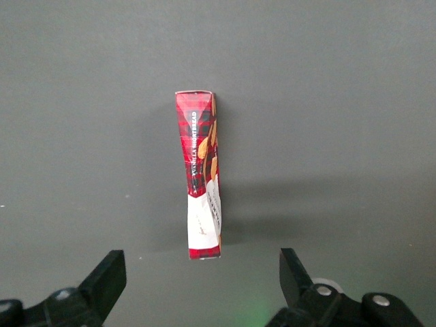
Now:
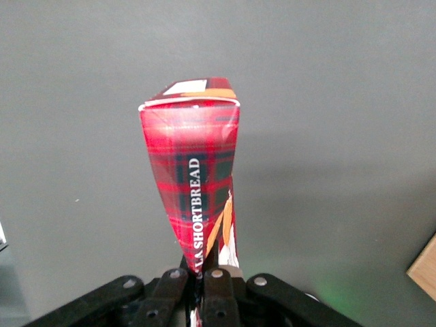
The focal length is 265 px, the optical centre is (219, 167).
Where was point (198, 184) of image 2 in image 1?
moved
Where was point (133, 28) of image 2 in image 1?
out of view
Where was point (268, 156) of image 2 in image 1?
[260, 134]
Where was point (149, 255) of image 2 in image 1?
hidden
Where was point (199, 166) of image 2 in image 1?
moved
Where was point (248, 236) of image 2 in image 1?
[238, 246]
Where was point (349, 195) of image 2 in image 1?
[372, 184]
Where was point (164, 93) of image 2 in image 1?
moved
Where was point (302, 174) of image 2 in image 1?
[306, 157]
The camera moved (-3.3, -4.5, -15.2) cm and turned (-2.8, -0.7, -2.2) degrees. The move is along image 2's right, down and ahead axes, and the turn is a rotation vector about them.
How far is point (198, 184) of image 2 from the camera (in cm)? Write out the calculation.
In image 1: it moved, so can't triangulate
Depth ≈ 11.2 cm
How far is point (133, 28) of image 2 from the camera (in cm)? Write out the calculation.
In image 1: out of view, so can't triangulate
Depth ≈ 49.1 cm
